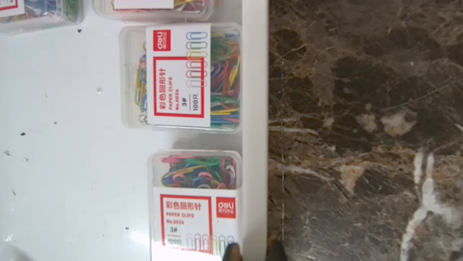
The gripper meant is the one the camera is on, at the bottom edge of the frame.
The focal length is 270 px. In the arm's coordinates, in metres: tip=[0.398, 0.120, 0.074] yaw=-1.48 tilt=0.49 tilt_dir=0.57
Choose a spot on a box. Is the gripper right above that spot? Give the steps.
Box: at (196, 213)
Going straight down, the gripper lands at: (281, 198)
Gap right in the image ≈ -0.038 m
Gap up in the image ≈ 0.000 m
Image right, in the arm's axes = (cos(yaw), sin(yaw)) = (cos(-1.48), sin(-1.48)) = (0.091, -0.996)
Image up, in the arm's axes = (-sin(yaw), cos(yaw)) = (0.996, 0.091)
Move = gap right * image right + gap up * image up = -0.038 * (0.091, -0.996) + 0.000 * (0.996, 0.091) = (-0.003, 0.038) m
Goal = tip + move = (0.398, 0.120) + (-0.003, 0.038) = (0.395, 0.158) m
Distance to move = sqrt((-0.003)^2 + 0.038^2) = 0.038 m
Lined up (within 0.02 m)? 0.038 >= 0.02, so no
